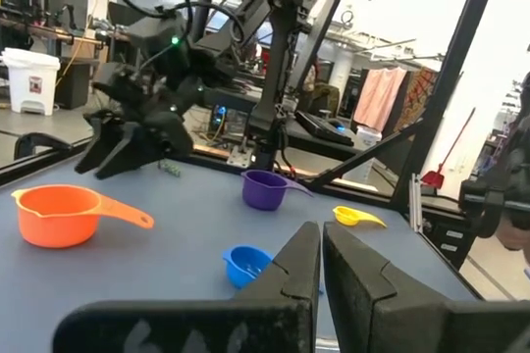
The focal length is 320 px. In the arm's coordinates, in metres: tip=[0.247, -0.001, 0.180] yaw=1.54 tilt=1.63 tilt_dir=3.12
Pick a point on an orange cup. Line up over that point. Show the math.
Orange cup: at (50, 205)
Going straight down, the gripper lands: below the image
Offset right in the image ≈ -0.264 m
Offset up in the image ≈ 0.247 m
Image right, in the arm's axes = (cos(yaw), sin(yaw)) = (cos(1.54), sin(1.54)) = (0.031, 1.000)
Image up, in the arm's axes = (-sin(yaw), cos(yaw)) = (-1.000, 0.031)
Move = offset right * image right + offset up * image up = -0.264 * (0.031, 1.000) + 0.247 * (-1.000, 0.031) = (-0.255, -0.256) m
Target = tip + move = (0.247, -0.001) + (-0.255, -0.256) = (-0.008, -0.257) m
Length of the move = sqrt((-0.255)^2 + (-0.256)^2) = 0.361 m
Already lined up (within 0.02 m)? 0.361 >= 0.02, so no
